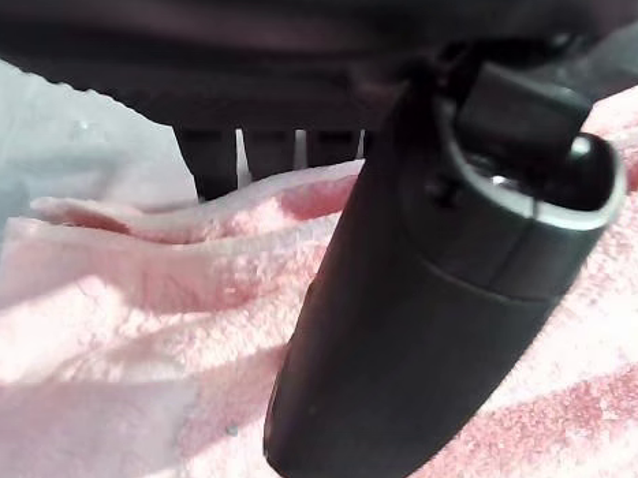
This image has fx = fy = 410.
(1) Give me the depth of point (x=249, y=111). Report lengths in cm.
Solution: 7 centimeters.
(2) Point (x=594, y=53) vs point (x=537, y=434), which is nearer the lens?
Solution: Should be point (x=594, y=53).
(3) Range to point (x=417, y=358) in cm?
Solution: That's 7 centimeters.
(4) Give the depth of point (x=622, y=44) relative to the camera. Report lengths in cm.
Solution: It's roughly 5 centimeters from the lens.
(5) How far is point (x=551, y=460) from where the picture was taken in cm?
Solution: Roughly 13 centimeters from the viewpoint.
